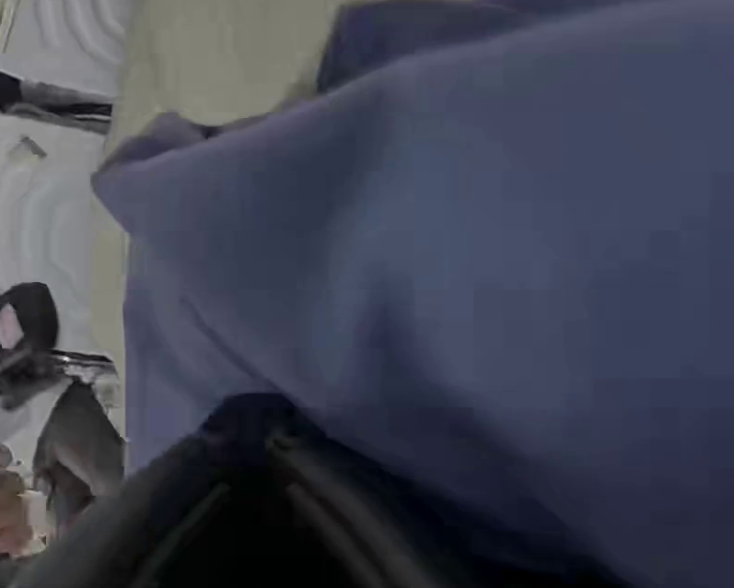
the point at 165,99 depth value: 42.6 centimetres
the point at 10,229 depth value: 104.0 centimetres
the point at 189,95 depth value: 34.5 centimetres
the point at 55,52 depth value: 104.2 centimetres
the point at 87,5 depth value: 106.8 centimetres
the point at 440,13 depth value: 11.6 centimetres
